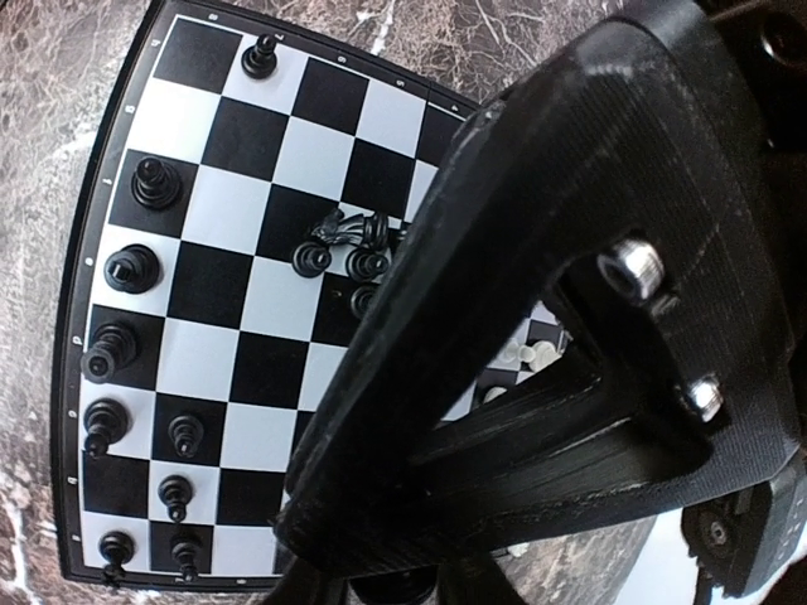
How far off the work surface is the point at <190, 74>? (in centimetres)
1.7 cm

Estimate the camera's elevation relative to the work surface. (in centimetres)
19.7 cm

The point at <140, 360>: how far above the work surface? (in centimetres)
1.7 cm

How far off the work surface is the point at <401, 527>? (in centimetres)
14.9 cm

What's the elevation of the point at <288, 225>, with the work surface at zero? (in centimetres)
1.7 cm

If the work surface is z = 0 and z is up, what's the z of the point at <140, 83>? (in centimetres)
1.7 cm

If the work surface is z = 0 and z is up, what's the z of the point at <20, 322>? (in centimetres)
0.0 cm

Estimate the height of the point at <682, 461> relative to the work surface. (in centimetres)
17.5 cm

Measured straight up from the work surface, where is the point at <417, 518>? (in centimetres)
14.9 cm

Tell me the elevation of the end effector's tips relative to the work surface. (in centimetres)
11.9 cm

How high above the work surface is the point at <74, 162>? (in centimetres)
0.0 cm

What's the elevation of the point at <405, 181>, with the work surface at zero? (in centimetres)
1.7 cm

